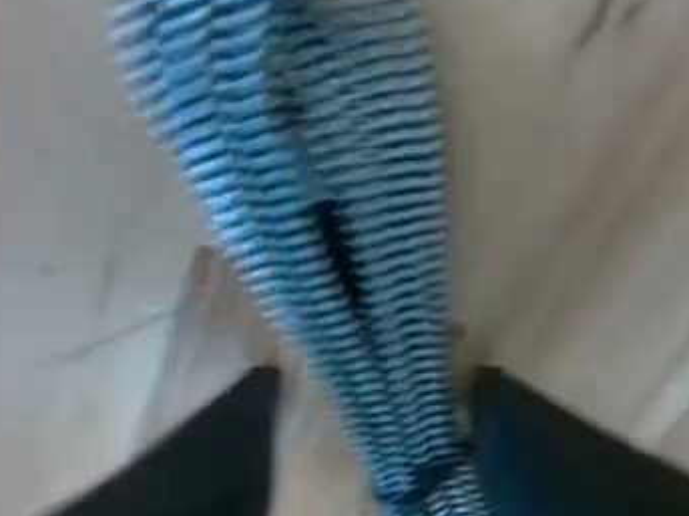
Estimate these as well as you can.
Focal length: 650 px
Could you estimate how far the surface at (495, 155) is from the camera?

It's about 79 millimeters away.

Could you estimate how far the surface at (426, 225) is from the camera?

It's about 81 millimeters away.

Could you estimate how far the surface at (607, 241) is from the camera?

It's about 85 millimeters away.

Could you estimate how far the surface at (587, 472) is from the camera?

It's about 68 millimeters away.

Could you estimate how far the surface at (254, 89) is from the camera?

It's about 72 millimeters away.

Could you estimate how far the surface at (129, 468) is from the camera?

It's about 66 millimeters away.

